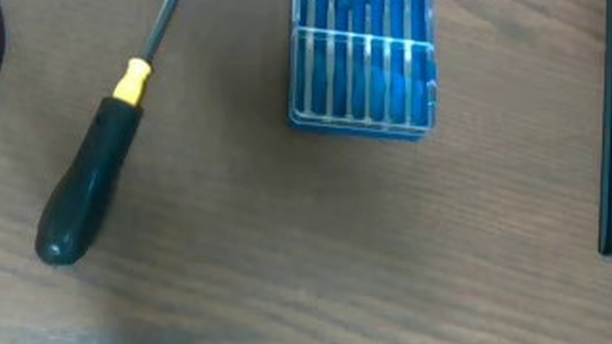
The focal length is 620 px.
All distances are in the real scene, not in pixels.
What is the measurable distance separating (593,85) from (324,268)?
7.25 inches

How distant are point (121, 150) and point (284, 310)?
102 millimetres

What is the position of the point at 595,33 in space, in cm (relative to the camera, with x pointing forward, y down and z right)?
(36.0, -7.6, 15.9)

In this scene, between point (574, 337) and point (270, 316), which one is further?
point (574, 337)

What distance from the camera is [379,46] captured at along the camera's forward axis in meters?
0.313

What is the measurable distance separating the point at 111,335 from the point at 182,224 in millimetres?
57

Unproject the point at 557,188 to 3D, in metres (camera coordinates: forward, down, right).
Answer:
(0.326, 0.009, 0.127)

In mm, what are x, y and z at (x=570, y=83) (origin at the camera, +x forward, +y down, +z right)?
(347, -47, 141)

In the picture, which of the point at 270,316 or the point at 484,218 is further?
the point at 484,218

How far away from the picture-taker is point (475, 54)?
33.8cm

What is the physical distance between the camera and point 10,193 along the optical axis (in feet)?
0.863

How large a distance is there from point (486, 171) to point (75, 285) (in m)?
0.205

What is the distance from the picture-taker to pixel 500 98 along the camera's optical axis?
334 mm

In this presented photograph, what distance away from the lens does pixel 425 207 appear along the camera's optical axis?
1.003ft

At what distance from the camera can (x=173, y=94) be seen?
0.294 m

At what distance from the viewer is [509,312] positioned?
0.983ft

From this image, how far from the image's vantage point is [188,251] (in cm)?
27.3

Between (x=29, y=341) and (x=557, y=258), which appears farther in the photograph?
(x=557, y=258)

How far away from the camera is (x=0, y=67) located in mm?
278

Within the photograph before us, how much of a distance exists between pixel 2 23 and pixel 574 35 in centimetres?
29.7

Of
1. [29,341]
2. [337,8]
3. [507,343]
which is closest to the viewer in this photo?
[29,341]

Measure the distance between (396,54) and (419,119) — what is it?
3.5cm

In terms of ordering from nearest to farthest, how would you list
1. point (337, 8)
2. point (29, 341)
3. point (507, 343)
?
point (29, 341), point (507, 343), point (337, 8)
